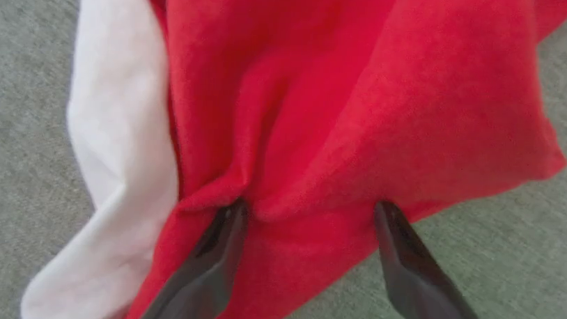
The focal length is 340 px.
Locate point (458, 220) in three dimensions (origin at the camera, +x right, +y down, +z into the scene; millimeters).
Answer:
(52, 18, 98)

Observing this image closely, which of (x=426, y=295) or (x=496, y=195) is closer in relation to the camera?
(x=426, y=295)

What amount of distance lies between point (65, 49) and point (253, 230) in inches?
3.06

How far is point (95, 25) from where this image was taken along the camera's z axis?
0.243 ft

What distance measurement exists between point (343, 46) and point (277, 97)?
0.070ft

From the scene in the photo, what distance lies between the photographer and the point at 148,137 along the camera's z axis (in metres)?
0.08

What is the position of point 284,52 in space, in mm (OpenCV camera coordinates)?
(0, -26, 86)

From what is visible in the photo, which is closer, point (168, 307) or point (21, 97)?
point (168, 307)

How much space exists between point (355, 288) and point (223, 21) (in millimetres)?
80

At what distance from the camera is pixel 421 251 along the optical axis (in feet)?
0.26

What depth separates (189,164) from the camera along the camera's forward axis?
87 millimetres

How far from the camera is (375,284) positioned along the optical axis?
100mm

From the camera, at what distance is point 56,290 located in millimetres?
85

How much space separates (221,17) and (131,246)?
0.06 metres

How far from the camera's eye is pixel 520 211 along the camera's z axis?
3.82 inches

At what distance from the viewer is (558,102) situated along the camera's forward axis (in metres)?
0.10

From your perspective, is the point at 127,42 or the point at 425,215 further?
the point at 425,215

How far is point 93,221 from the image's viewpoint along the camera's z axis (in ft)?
0.26

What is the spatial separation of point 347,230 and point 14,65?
111 millimetres

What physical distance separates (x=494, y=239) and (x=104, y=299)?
0.11 metres

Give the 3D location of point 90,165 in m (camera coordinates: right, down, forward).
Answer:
(-0.042, 0.001, 0.078)
